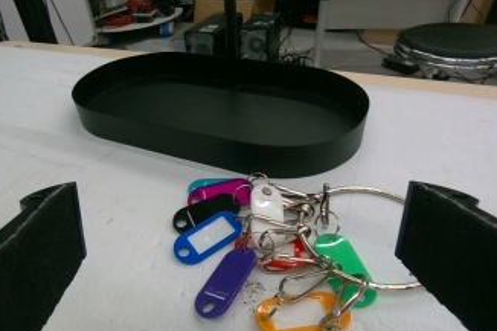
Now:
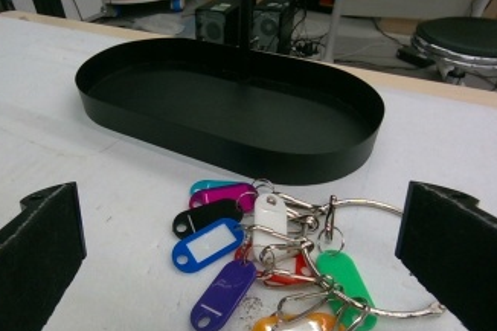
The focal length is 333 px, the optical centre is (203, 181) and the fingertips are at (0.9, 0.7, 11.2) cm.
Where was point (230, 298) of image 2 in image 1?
[233, 283]
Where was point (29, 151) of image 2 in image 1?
[30, 165]
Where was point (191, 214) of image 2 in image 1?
[190, 210]
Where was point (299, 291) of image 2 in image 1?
[299, 272]
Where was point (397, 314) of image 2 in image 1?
[395, 287]
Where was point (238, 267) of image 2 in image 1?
[238, 255]
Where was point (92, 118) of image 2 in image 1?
[89, 130]
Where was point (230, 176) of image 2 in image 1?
[227, 174]
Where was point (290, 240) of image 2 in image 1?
[287, 226]
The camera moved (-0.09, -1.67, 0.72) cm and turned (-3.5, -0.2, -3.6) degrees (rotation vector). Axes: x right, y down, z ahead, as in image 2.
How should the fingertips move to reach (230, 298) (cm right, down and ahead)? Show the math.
In image 1: (233, 283)
Lens distortion: small
Corrected for the turn = (233, 283) rotated by (3.5, 0.2, 3.6) degrees = (228, 263)
Disparity in y = 263 - 298 = -35 px
Pixels from centre = 263 - 181 = 82 px
Depth = (focal length * move down - pixels from centre * move ahead) / disparity = (333 * (-1.67) - 82 * 0.72) / (-35) = (-556.11 - 59.04) / (-35) = -615.15 / (-35) = 17.6 cm
Right of the camera = (x - centre x) * depth / focal length = (230 - 203) * 17.6 / 333 = 1.4 cm
Down from the camera = (y - centre y) * depth / focal length = (298 - 181) * 17.6 / 333 = 6.2 cm
From the fingertips = (right, down, depth) - fingertips = (1.4, 6.2, 17.6) - (0.9, 0.7, 11.2) = (0.5, 5.5, 6.4) cm
Would closing now pinch that exact spot? no
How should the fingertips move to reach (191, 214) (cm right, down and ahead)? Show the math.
In image 1: (190, 210)
Lens distortion: small
Corrected for the turn = (190, 210) rotated by (3.5, 0.2, 3.6) degrees = (190, 189)
Disparity in y = 189 - 214 = -25 px
Pixels from centre = 189 - 181 = 8 px
Depth = (focal length * move down - pixels from centre * move ahead) / disparity = (333 * (-1.67) - 8 * 0.72) / (-25) = (-556.11 - 5.76) / (-25) = -561.87 / (-25) = 22.5 cm
Right of the camera = (x - centre x) * depth / focal length = (191 - 203) * 22.5 / 333 = -0.8 cm
Down from the camera = (y - centre y) * depth / focal length = (214 - 181) * 22.5 / 333 = 2.2 cm
From the fingertips = (right, down, depth) - fingertips = (-0.8, 2.2, 22.5) - (0.9, 0.7, 11.2) = (-1.7, 1.5, 11.3) cm
Would closing now pinch that exact spot? no
